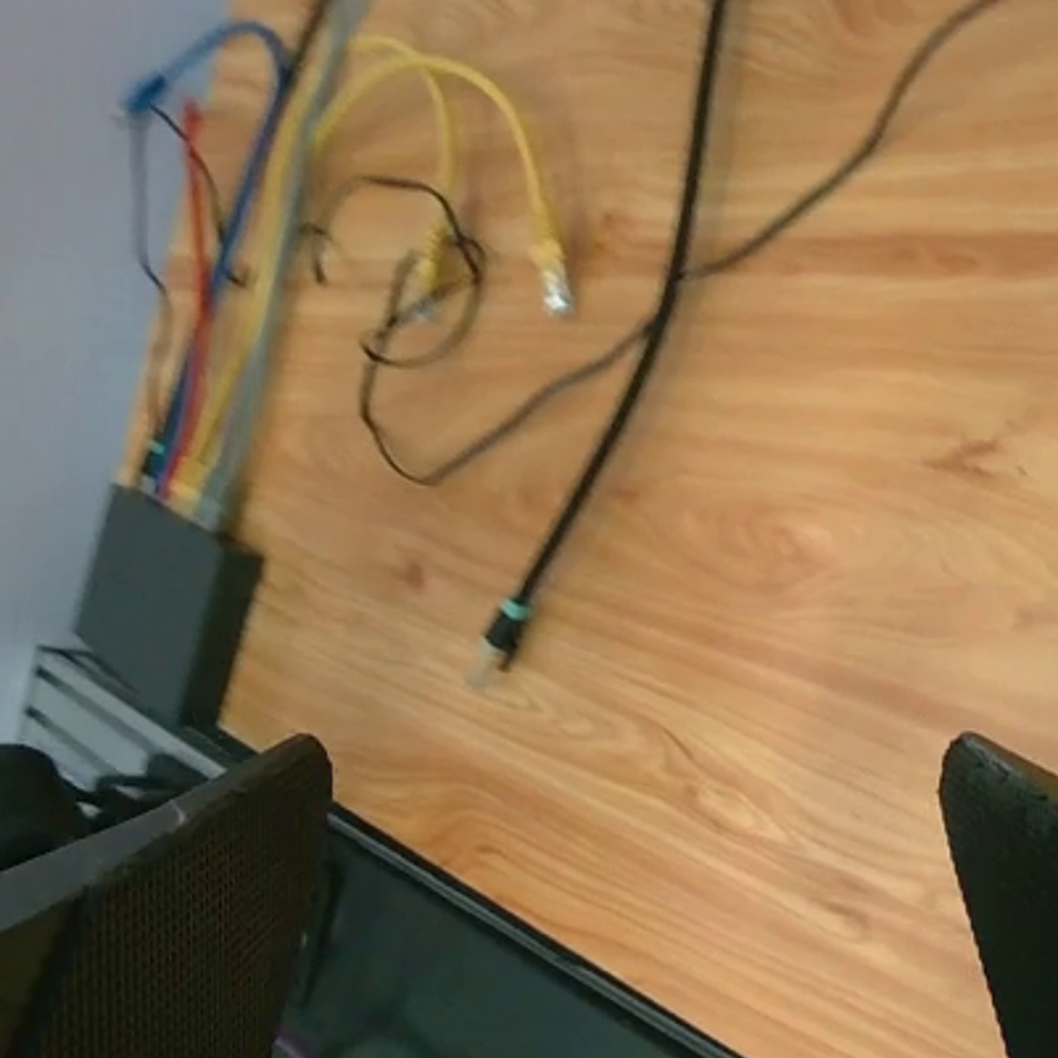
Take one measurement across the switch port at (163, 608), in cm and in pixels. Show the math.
Actual size: about 10.5 cm
Edge pixels: (137, 695), (190, 521)
Size in the image = sqrt((190 - 137)^2 + (695 - 521)^2) = 182 px
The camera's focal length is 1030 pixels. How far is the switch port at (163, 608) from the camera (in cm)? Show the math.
Depth = focal length * actual size / size in the image = 1030 * 10.5 / 182 = 59.4 cm
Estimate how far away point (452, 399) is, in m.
0.469
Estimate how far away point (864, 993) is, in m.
0.307
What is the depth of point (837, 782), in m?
0.320
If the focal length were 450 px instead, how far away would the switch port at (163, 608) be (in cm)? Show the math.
Depth = focal length * actual size / size in the image = 450 * 10.5 / 182 = 26.0 cm
